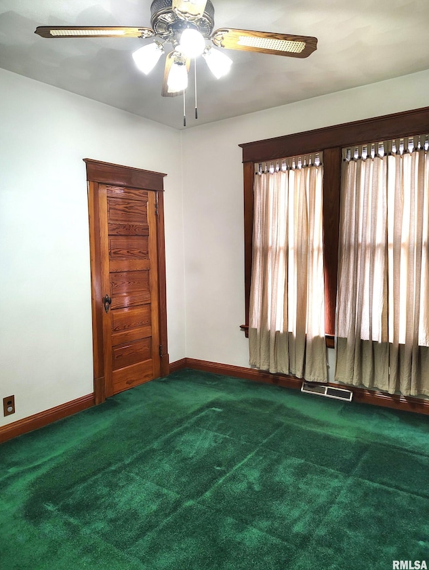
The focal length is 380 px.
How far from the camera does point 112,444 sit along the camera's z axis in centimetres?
284

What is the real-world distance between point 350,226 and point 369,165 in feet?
1.79

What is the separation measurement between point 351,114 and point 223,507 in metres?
3.30

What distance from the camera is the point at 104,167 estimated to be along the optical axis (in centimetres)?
364

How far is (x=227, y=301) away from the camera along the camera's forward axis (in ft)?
14.3

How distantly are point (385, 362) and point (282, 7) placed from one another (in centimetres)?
276

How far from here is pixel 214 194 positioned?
4.36 meters

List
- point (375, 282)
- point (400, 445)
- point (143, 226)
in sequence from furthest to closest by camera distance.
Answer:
point (143, 226) → point (375, 282) → point (400, 445)

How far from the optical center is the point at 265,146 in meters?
3.90

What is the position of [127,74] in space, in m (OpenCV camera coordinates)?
(-0.69, -1.65, 2.99)

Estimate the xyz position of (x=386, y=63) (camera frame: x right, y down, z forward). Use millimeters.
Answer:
(1316, -1694, 2911)

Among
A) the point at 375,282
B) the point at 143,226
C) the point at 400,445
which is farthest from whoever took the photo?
the point at 143,226

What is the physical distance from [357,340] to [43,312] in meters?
2.75

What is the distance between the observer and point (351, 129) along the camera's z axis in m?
3.41

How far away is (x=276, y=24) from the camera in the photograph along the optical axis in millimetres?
2326

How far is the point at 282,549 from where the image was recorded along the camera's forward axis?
5.93 feet

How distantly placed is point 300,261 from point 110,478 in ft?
8.04

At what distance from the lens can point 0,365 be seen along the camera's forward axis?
114 inches

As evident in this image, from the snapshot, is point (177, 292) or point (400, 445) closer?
point (400, 445)

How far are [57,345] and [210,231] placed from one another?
2.08 m

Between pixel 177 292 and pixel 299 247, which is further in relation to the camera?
pixel 177 292

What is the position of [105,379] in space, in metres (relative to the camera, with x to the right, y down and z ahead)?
(-1.07, 0.92, 3.71)
